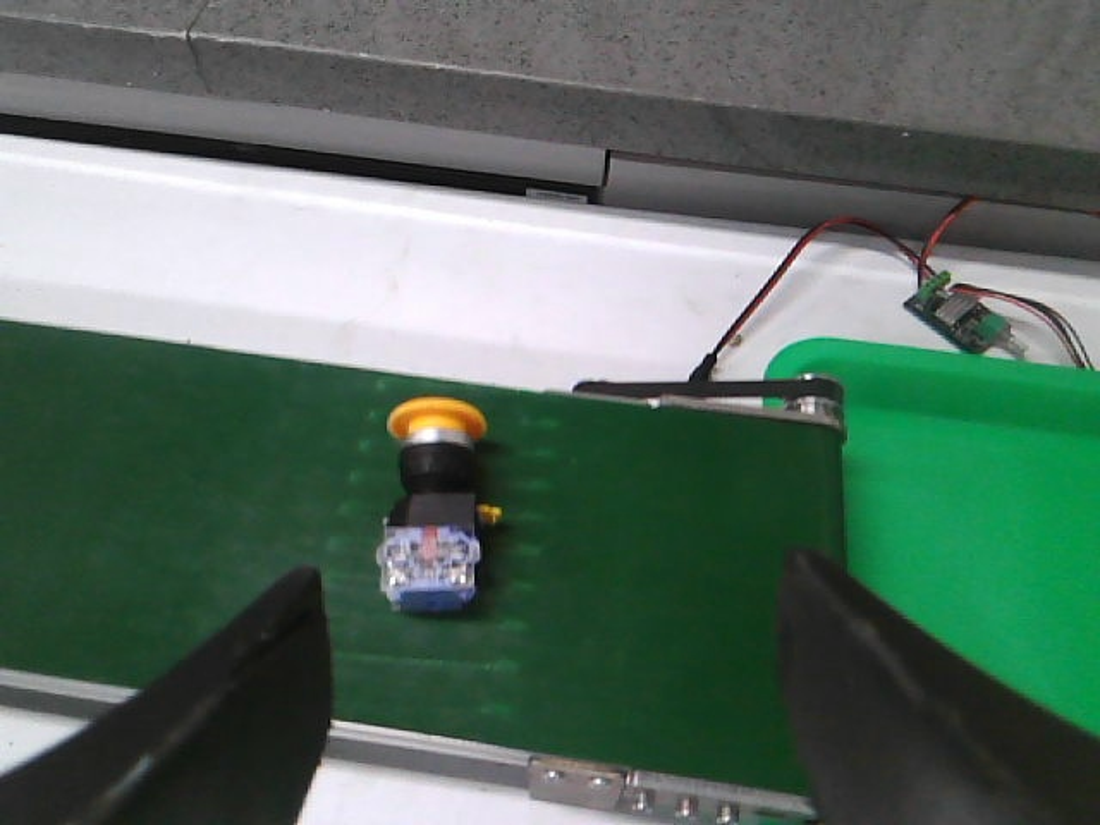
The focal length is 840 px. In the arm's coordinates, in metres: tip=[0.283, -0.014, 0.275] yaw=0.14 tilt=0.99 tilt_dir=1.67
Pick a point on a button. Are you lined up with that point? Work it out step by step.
Button: at (432, 507)
Spot straight below the gripper: below the image
Error right in the image ≈ -0.038 m
Error up in the image ≈ 0.104 m
Image right, in the arm's axes = (cos(yaw), sin(yaw)) = (cos(0.14), sin(0.14)) = (0.990, 0.140)
Image up, in the arm's axes = (-sin(yaw), cos(yaw)) = (-0.140, 0.990)
Move = error right × image right + error up × image up = -0.038 × (0.990, 0.140) + 0.104 × (-0.140, 0.990) = (-0.052, 0.098) m
New position = tip + move = (0.283, -0.014) + (-0.052, 0.098) = (0.231, 0.084) m
Length of the move = √((-0.052)² + 0.098²) = 0.111 m
Lined up (within 0.02 m)? 0.111 ≥ 0.02, so no
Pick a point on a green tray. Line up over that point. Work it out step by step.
Green tray: at (963, 518)
Spot straight below the gripper: below the image
Error right in the image ≈ 0.204 m
Error up in the image ≈ 0.147 m
Image right, in the arm's axes = (cos(yaw), sin(yaw)) = (cos(0.14), sin(0.14)) = (0.990, 0.140)
Image up, in the arm's axes = (-sin(yaw), cos(yaw)) = (-0.140, 0.990)
Move = error right × image right + error up × image up = 0.204 × (0.990, 0.140) + 0.147 × (-0.140, 0.990) = (0.181, 0.174) m
New position = tip + move = (0.283, -0.014) + (0.181, 0.174) = (0.464, 0.160) m
Length of the move = √(0.181² + 0.174²) = 0.251 m
Lined up already (within 0.02 m)? 0.251 ≥ 0.02, so no
